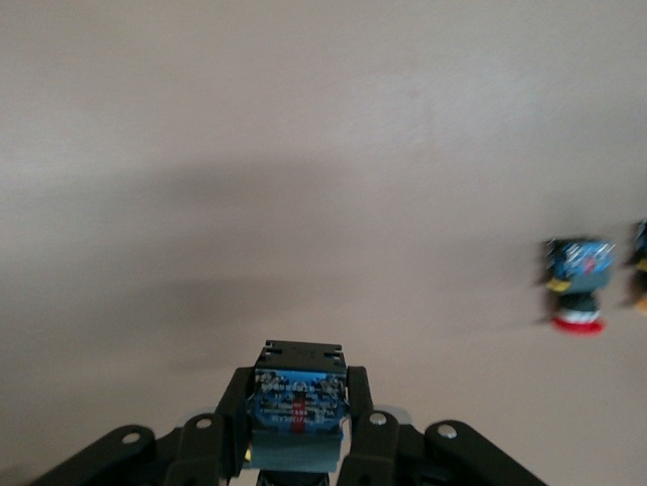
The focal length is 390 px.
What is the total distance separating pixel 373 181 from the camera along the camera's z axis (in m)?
0.31

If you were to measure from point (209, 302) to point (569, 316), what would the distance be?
0.30 metres

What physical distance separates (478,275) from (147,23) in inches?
12.71

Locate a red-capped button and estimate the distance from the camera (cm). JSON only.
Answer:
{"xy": [576, 279], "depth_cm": 30.6}

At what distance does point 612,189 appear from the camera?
318mm

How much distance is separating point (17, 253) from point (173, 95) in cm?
18.3

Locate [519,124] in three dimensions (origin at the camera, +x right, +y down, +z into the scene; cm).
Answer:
(15.1, -9.4, 30.3)

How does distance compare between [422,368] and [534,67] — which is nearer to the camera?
[534,67]

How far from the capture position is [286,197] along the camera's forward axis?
1.024 ft

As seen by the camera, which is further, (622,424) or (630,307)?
(622,424)

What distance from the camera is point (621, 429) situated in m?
0.38

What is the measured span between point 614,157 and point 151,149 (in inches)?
14.44

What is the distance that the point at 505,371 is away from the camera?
0.36 m

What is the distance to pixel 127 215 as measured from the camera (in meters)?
0.31

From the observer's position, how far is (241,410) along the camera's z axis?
13.1cm

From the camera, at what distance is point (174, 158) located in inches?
11.90

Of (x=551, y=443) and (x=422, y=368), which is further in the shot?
(x=551, y=443)

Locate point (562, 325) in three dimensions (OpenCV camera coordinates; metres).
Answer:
(0.199, 0.068, 0.327)
